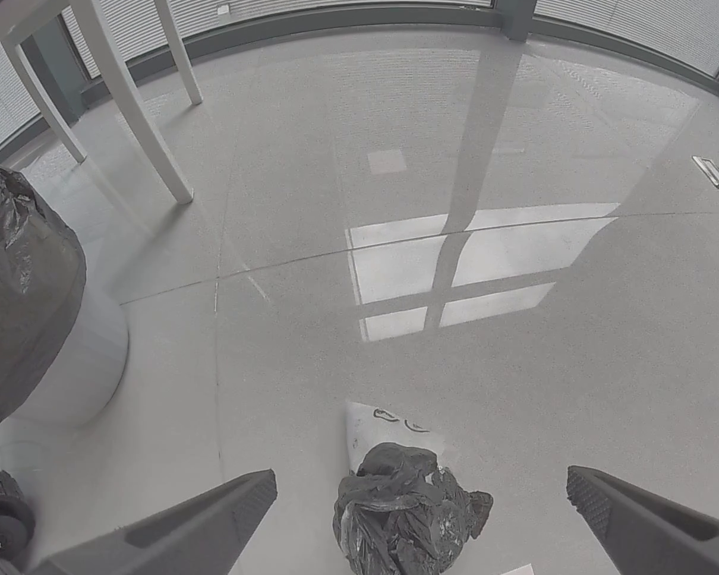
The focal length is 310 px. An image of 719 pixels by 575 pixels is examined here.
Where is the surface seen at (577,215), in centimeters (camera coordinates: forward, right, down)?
(38.8, 32.3, -11.7)

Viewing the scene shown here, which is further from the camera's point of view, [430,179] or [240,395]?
[430,179]

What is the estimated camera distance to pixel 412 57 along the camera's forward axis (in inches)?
27.42

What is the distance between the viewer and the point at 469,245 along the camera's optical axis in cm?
37.4

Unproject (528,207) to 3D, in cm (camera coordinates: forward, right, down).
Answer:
(40.0, 24.1, -12.2)

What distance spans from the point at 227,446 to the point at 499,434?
27.4cm

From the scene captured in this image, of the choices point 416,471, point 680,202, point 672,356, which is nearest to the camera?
point 416,471

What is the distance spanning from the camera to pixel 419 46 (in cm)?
74.3

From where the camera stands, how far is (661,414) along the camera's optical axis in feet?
0.76

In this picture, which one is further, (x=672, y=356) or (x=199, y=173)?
(x=199, y=173)

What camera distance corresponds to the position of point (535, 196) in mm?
411

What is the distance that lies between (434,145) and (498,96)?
26.4 centimetres

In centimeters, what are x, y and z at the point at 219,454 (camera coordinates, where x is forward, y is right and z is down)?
(27.9, -14.9, 16.3)

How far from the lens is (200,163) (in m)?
0.53

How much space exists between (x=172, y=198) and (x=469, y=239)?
1.564ft

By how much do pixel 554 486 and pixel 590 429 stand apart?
0.07 meters

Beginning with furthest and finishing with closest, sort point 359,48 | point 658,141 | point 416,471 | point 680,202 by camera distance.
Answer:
point 359,48
point 658,141
point 680,202
point 416,471

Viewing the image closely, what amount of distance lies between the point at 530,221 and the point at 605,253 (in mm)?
121

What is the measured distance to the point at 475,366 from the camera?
11.61 inches

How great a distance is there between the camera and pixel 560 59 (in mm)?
729

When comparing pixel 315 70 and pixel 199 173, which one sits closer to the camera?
pixel 199 173

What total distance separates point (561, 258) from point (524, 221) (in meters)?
0.07

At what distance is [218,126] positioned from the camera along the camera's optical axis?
58.5 cm
